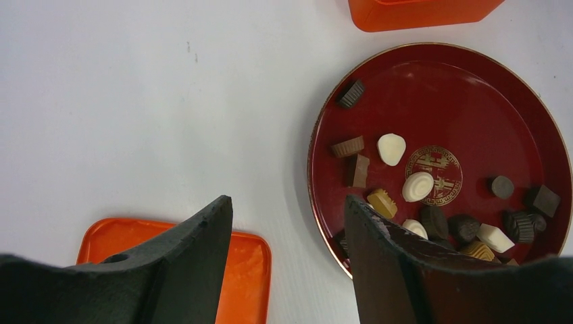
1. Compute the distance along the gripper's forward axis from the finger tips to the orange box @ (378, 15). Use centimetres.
25.3 centimeters
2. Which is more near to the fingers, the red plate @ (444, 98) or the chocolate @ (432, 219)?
the chocolate
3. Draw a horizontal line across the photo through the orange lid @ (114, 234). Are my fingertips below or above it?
above
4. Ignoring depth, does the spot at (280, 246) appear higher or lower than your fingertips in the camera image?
lower
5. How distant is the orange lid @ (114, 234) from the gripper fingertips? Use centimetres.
23.3 centimeters
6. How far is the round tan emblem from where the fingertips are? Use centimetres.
25.0 centimeters
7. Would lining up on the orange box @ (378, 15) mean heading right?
yes
